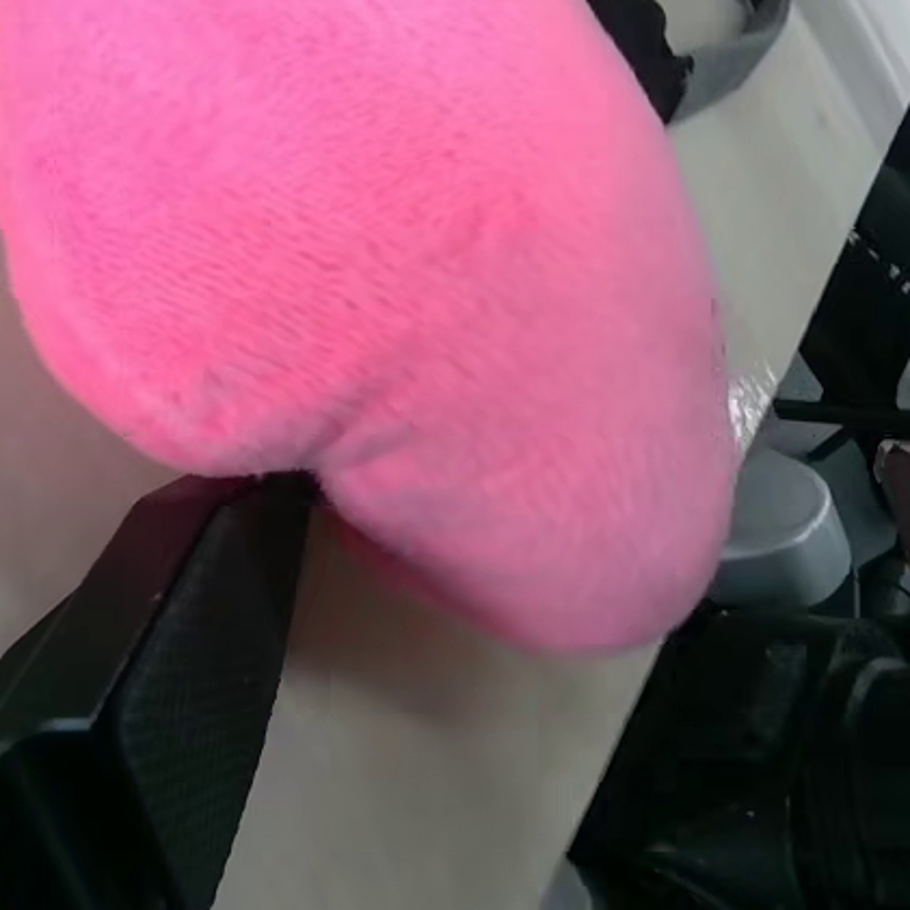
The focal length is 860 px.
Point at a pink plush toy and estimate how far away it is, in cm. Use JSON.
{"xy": [344, 212], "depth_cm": 6.9}
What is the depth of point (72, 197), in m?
0.07
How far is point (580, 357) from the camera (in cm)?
7.8
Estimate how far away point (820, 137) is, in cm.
27.1
